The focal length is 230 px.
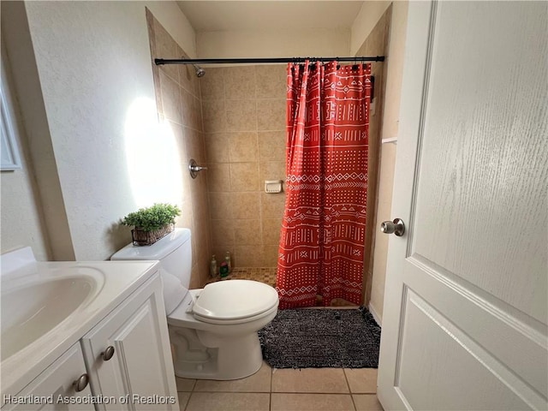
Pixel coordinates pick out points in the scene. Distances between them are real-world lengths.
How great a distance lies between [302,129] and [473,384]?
4.73 feet

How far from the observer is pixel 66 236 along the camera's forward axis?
0.81m

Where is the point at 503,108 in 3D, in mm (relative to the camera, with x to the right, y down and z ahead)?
(478, -202, 477)

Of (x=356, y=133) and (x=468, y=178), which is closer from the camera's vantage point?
(x=468, y=178)

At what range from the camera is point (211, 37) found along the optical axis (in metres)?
2.06

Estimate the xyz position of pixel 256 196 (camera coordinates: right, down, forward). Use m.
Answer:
(-0.18, -0.09, 2.34)

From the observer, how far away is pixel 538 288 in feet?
1.41

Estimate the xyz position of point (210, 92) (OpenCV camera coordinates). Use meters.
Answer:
(-0.60, -1.07, 2.16)

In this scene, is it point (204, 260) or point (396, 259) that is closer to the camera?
point (396, 259)

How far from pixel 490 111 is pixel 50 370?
1024 mm

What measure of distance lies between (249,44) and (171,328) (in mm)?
2283

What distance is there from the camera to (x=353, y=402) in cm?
114

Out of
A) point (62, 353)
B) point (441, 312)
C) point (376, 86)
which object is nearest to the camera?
point (62, 353)

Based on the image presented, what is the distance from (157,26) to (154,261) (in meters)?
1.48

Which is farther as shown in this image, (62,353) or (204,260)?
(204,260)

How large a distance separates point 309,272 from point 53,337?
1557mm

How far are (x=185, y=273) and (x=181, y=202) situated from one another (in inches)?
27.4

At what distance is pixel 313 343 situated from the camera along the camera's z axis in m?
1.48

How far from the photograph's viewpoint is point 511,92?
46 centimetres

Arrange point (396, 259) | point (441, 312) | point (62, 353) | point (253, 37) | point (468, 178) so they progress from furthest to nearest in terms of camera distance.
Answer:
point (253, 37), point (396, 259), point (441, 312), point (468, 178), point (62, 353)

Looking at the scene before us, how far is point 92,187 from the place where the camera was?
0.91m

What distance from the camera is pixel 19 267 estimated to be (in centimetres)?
68

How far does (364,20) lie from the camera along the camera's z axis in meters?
1.72
